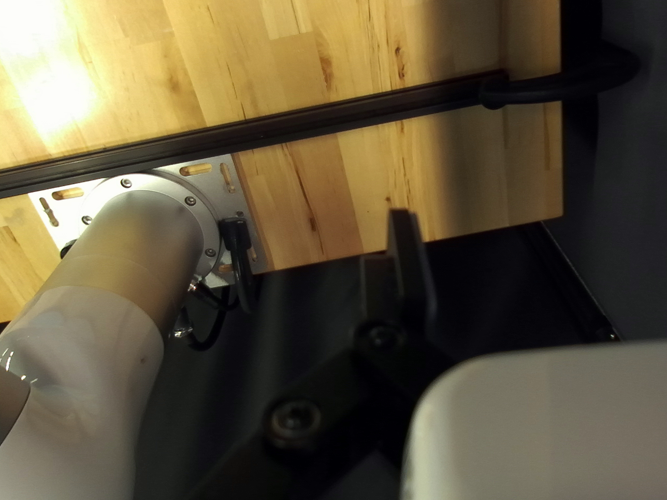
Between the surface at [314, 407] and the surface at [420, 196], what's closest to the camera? surface at [314, 407]
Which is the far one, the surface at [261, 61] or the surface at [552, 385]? surface at [261, 61]
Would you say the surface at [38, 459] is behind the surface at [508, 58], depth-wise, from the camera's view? No
